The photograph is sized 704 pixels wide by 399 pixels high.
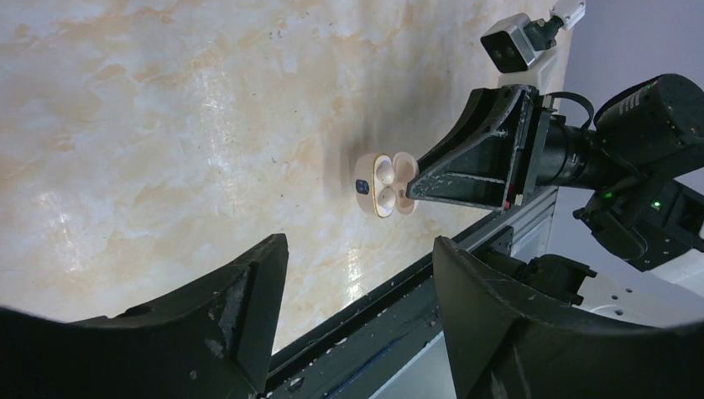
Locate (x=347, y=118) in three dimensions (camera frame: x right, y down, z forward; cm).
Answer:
(-0.4, -7.0, 31.3)

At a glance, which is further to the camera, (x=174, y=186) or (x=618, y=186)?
(x=618, y=186)

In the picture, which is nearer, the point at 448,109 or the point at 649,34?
the point at 448,109

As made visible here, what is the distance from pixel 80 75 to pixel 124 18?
3.7 cm

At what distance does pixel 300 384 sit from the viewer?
1.203ft

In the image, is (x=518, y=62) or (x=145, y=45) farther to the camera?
(x=518, y=62)

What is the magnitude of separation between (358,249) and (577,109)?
21.62 inches

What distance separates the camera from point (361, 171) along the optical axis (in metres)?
0.303

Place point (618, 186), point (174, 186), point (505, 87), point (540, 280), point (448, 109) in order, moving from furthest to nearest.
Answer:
point (540, 280)
point (448, 109)
point (618, 186)
point (505, 87)
point (174, 186)

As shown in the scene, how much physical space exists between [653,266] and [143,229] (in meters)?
0.421

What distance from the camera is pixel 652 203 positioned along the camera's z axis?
299 mm

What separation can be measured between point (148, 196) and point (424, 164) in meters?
0.214

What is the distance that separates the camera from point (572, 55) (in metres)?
0.658

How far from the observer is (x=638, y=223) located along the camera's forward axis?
307 millimetres

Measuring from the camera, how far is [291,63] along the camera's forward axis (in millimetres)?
263

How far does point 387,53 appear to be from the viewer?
0.323 meters

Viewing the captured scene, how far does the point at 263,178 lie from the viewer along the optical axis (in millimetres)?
274

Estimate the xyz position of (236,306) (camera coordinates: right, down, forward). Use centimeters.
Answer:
(-2.9, 2.7, 9.1)

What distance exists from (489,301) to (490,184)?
23.7cm

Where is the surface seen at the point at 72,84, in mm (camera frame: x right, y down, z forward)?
(-141, -58, 183)

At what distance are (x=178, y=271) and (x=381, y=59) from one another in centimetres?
23.7

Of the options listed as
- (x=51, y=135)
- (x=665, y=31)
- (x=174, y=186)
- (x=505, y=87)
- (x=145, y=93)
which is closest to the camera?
(x=51, y=135)

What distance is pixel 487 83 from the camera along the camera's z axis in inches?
17.90
